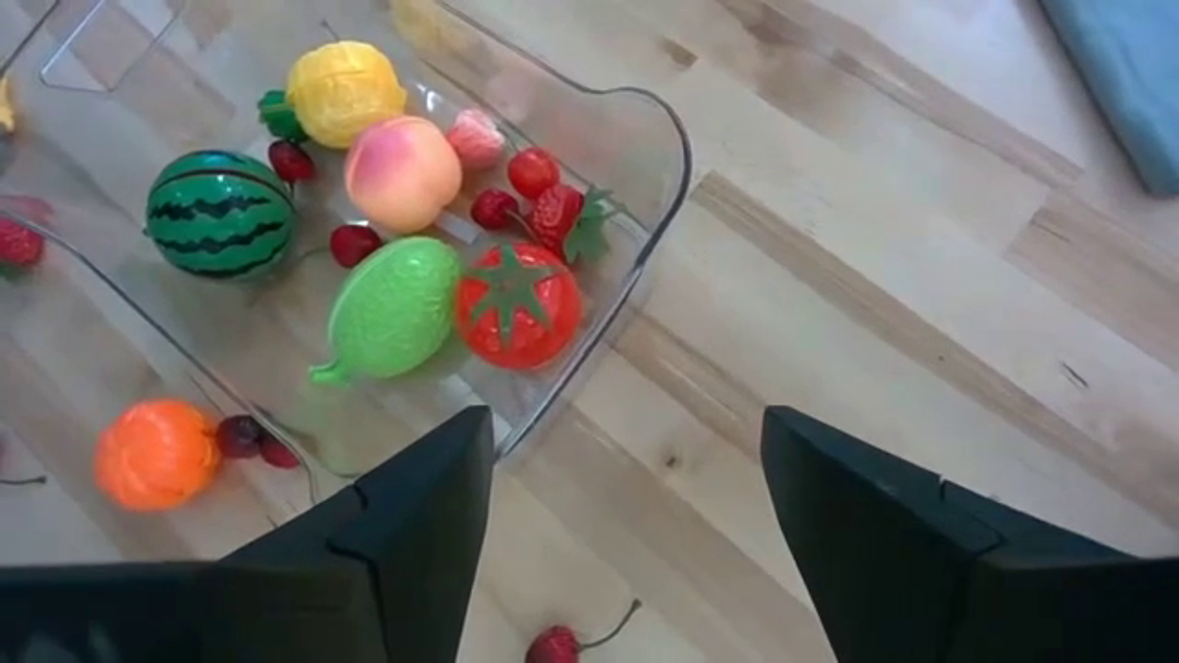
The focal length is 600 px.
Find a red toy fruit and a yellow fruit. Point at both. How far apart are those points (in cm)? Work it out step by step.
Red toy fruit: pixel (535, 172), depth ≈ 28.3 cm
Yellow fruit: pixel (345, 93), depth ≈ 28.1 cm
Gap across the image ≈ 9.7 cm
Depth gap = 28.3 − 28.1 = 0.2 cm
Straight-line distance = √(gap across the image² + depth gap²) = √(9.7² + 0.2²) = 9.7 cm
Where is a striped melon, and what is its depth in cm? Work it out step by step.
Location: (218, 201)
Opposite edges: (221, 151), (221, 279)
Size in pixels = 279 − 151 = 128 px
Actual size ≈ 5.8 cm
Depth = focal length × actual size / size in pixels = 600 × 5.8 / 128 = 27.2 cm
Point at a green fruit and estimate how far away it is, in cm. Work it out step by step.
Location: (391, 323)
Opposite edges: (371, 377), (421, 238)
Size in pixels = √((421 − 371)² + (377 − 238)²) = 148 px
Actual size ≈ 6.5 cm
Depth = focal length × actual size / size in pixels = 600 × 6.5 / 148 = 26.4 cm
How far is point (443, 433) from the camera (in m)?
0.092
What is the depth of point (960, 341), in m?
0.264
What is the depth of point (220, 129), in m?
0.341
